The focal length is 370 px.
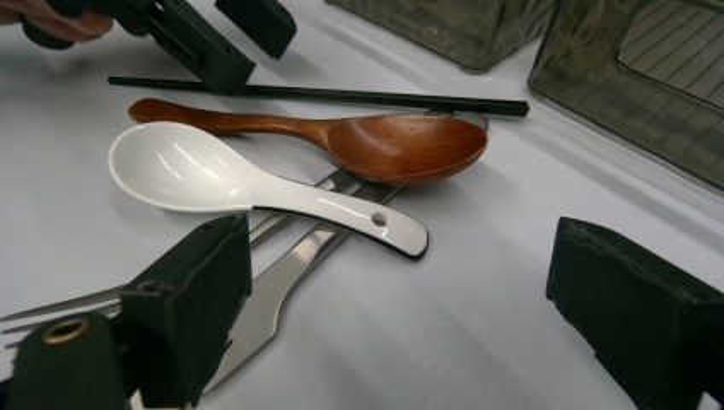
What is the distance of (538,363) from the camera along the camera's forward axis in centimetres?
11.7

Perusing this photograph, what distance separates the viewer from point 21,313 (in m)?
0.134

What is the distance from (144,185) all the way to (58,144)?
0.085 m

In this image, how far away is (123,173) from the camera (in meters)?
0.149

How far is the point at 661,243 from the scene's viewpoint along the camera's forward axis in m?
0.143

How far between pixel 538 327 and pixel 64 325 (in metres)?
0.127

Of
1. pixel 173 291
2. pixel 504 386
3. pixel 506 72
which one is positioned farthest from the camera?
pixel 506 72

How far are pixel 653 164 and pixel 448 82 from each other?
0.351ft

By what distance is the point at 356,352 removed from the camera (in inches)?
4.77

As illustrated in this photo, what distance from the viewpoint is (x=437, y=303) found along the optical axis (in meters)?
0.131

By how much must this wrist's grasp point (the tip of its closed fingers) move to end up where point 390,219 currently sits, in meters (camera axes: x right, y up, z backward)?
(0.002, 0.001, -0.030)

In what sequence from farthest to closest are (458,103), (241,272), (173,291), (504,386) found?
1. (458,103)
2. (504,386)
3. (241,272)
4. (173,291)

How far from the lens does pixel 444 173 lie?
140mm

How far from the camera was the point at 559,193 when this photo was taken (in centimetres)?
15.9

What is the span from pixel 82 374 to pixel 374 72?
0.205 metres

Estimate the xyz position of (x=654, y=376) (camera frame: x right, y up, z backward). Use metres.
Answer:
(0.053, -0.031, -0.066)

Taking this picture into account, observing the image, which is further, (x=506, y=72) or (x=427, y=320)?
(x=506, y=72)

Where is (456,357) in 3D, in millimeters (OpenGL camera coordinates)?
(31, -49, -119)

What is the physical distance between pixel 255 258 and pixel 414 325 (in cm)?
6.5

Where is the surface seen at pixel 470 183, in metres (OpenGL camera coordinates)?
(0.048, 0.009, -0.165)

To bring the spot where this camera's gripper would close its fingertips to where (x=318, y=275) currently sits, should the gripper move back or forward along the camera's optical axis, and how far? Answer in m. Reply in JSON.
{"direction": "forward", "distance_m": 0.027}

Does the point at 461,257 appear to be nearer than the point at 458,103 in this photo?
Yes

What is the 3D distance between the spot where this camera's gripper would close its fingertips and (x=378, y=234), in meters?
0.027

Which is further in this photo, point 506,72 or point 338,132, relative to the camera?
point 506,72

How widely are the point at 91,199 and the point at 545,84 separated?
0.744ft

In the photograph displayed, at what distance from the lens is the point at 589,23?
15.9 cm

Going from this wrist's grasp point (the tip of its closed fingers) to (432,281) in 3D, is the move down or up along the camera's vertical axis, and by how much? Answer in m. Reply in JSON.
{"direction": "down", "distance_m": 0.021}
